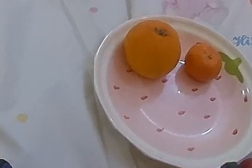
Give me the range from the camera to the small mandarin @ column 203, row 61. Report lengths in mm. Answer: Depth: 298 mm.
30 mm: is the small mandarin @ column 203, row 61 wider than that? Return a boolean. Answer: True
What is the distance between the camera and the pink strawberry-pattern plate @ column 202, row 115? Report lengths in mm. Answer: Estimated at 292 mm.
